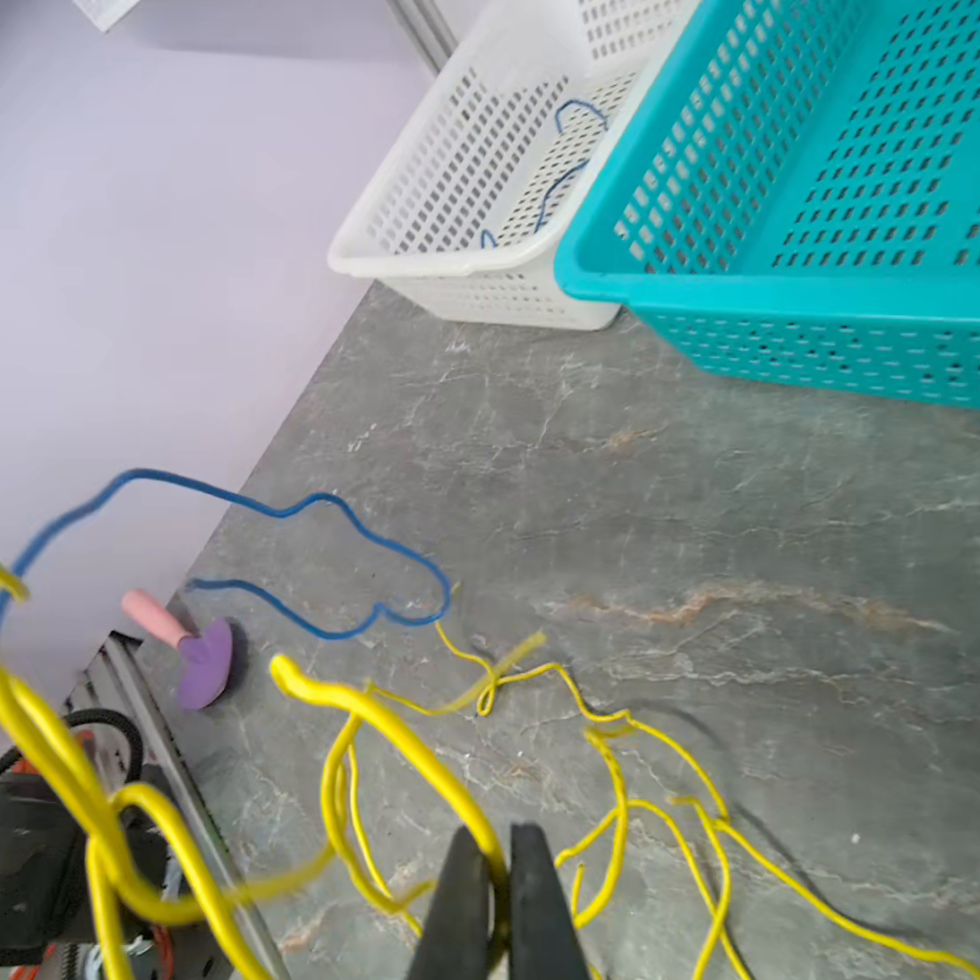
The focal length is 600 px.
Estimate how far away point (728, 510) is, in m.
0.30
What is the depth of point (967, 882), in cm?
19.7
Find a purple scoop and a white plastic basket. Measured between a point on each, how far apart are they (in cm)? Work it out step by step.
Purple scoop: pixel (208, 651), depth: about 51.7 cm
White plastic basket: pixel (494, 162), depth: about 55.1 cm
Offset across the image: about 47.9 cm
Depth offset = 55.1 - 51.7 = 3.4 cm
Distance = sqrt(offset across the image^2 + depth offset^2) = sqrt(47.9^2 + 3.4^2) = 48.0 cm
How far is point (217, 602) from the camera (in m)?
0.56
